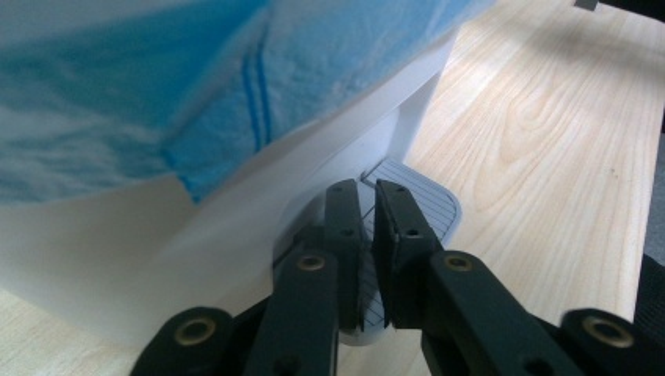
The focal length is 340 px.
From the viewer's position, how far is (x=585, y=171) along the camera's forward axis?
19.8cm

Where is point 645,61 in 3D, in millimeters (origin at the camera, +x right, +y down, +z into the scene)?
(273, -111, 296)

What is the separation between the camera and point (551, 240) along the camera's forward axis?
0.536ft

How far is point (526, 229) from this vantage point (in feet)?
0.547

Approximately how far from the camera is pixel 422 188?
0.433ft

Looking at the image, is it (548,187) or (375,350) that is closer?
(375,350)

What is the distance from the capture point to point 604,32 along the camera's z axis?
33.2 centimetres

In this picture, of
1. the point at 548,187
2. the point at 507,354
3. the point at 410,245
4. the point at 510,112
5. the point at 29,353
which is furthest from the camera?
the point at 510,112

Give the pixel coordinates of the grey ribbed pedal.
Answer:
(438, 209)

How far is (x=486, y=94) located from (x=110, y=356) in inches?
10.07

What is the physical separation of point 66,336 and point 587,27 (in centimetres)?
46.0

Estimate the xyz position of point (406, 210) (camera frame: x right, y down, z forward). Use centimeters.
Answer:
(1.9, 0.6, 8.8)

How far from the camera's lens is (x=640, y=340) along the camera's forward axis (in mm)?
51

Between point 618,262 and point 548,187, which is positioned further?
point 548,187

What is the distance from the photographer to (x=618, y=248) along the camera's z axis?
164 mm

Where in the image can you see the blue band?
(212, 86)

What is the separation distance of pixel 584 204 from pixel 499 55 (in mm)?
157

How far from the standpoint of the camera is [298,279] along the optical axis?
6.5 cm
